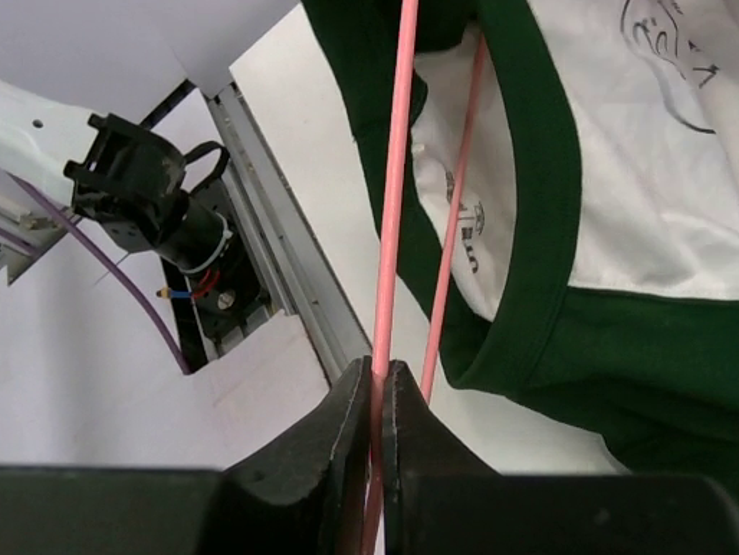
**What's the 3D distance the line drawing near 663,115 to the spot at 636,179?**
About 4.4 centimetres

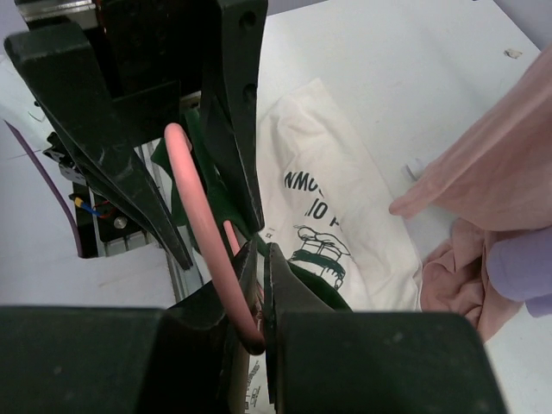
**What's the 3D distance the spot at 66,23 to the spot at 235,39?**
About 5.9 centimetres

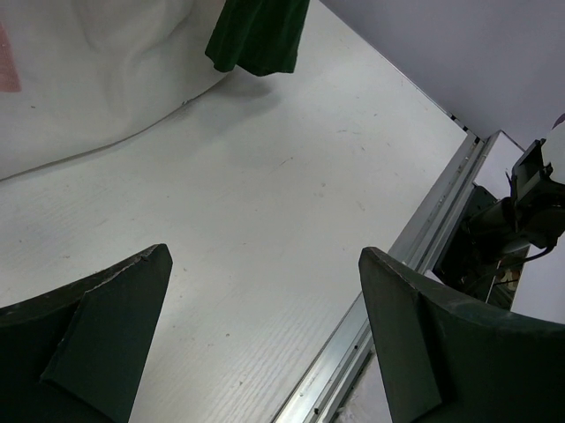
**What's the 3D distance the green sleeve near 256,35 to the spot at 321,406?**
About 34.9 centimetres

